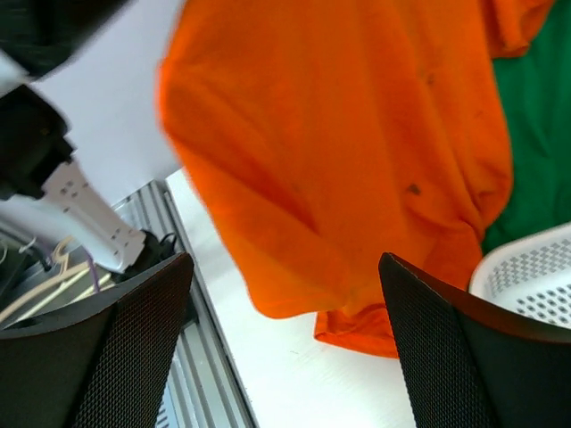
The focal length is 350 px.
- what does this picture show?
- a bright orange cloth hanging in folds over a white surface, with dark gripper fingers in the foreground.
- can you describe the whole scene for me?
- an orange cloth is draped and partly lifted over a white surface, with green fabric and a white basket with holes on the right. on the left there's some blurry black and white machinery with cables near a ridged metal edge. two dark gripper fingers poke in from the bottom.
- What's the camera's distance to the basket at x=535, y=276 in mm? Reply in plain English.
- The image puts the basket at x=535, y=276 at a depth of 422 mm.
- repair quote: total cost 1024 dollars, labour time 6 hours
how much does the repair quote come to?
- the repair quote comes to 1024 dollars.
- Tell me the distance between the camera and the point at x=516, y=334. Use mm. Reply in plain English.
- From where the picture was taken, the point at x=516, y=334 is about 66 mm away.
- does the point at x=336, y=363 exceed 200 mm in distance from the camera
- Yes
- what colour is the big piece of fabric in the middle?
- bright orange
